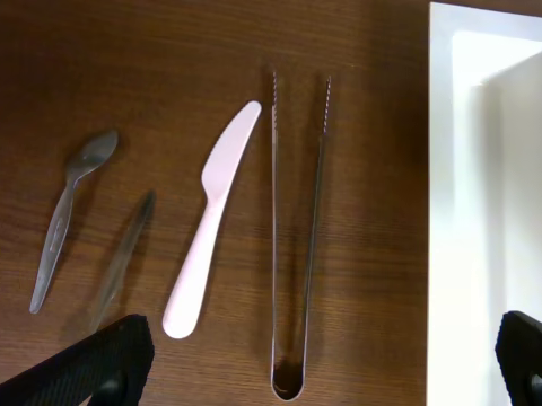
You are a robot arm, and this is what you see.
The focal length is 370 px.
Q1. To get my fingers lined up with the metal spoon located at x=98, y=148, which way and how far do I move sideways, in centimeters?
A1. Estimate: 16.0 cm to the left.

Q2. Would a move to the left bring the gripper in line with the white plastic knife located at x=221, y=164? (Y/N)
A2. Y

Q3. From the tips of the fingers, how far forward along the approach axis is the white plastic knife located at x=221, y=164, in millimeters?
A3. Approximately 177 mm.

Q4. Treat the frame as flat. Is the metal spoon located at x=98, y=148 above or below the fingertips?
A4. The metal spoon located at x=98, y=148 appears above the fingertips in the frame.

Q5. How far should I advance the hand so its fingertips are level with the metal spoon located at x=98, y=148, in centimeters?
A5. I'd say 17.6 cm.

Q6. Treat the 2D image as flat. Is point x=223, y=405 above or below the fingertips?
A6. In the 2D image, point x=223, y=405 is below the fingertips.

